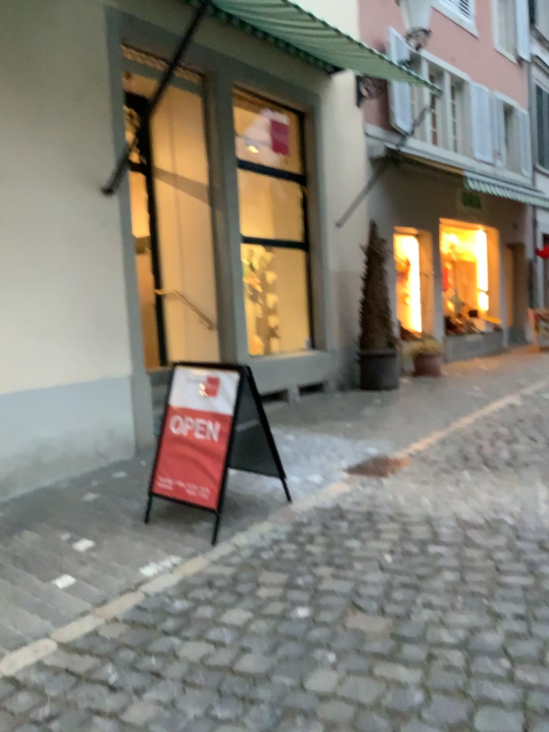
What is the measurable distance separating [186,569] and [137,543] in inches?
19.7

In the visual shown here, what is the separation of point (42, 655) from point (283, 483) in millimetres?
2024

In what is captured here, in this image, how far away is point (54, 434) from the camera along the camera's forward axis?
4.78 meters

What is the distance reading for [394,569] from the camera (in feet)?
9.64

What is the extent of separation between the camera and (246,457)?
4055 millimetres

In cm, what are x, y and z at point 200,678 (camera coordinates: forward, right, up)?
(224, -27, -117)

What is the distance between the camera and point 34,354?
472 centimetres

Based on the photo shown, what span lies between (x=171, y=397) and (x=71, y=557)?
111 centimetres

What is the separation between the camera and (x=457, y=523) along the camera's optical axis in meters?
3.42

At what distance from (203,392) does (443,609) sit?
6.21ft

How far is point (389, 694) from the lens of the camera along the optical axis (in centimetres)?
201

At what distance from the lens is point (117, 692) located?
2.23 m

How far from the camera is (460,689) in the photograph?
78.0 inches

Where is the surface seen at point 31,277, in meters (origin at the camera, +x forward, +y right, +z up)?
(4.68, -1.85, 0.62)

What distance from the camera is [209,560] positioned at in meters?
3.31

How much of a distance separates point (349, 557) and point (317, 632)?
0.74 metres

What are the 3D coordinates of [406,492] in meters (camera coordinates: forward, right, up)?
(4.09, 0.89, -0.90)

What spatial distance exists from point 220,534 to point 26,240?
268 cm
